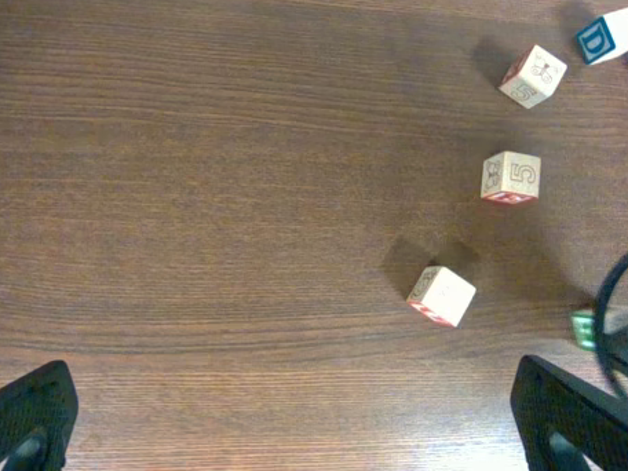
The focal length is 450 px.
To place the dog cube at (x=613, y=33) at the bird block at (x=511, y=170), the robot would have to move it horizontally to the left in the image.
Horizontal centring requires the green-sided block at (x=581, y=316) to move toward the left.
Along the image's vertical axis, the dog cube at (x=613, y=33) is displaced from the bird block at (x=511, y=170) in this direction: up.
